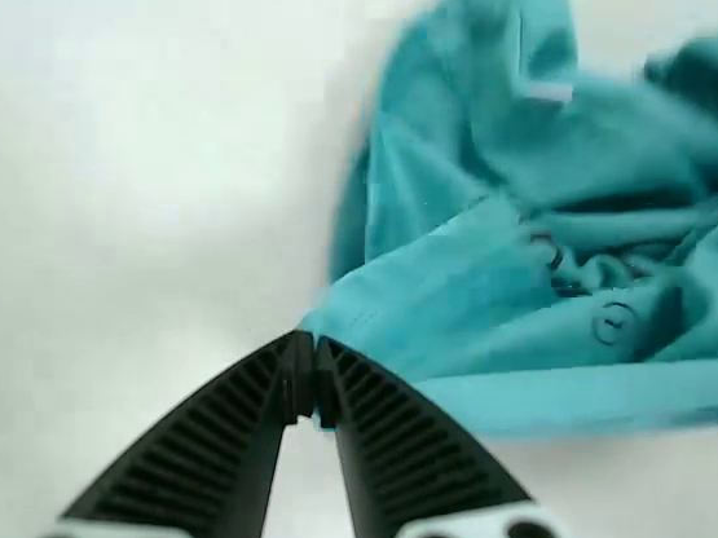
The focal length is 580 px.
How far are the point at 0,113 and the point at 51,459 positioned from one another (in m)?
0.149

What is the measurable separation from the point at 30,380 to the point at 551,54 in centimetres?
24.6

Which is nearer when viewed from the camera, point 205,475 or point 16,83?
point 205,475

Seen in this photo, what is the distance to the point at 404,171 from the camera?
208 millimetres

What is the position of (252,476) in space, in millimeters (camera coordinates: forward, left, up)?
(98, 18, -35)

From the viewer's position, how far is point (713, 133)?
0.634ft

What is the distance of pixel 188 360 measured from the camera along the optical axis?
0.785 ft

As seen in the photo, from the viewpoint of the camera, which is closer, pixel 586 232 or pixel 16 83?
pixel 586 232

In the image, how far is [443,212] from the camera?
0.673ft

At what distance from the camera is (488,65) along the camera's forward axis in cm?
20.6

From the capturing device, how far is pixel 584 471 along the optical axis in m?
0.221

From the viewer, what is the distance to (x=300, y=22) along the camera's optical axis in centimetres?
22.9

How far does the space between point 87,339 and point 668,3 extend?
0.263 m

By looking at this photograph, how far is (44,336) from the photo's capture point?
247mm

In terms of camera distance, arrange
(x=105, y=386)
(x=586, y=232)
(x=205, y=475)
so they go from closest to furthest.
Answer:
(x=205, y=475) < (x=586, y=232) < (x=105, y=386)

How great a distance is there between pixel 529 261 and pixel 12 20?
235 mm

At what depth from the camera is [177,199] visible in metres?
0.238

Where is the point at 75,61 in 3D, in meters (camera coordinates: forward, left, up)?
(0.241, 0.118, 0.087)

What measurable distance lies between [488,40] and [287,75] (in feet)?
0.254

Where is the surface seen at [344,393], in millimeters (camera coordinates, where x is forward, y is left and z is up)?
(111, 3, -24)

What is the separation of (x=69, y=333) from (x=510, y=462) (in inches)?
7.36

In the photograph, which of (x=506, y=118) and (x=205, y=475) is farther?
(x=506, y=118)

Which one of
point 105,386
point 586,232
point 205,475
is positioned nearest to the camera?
point 205,475
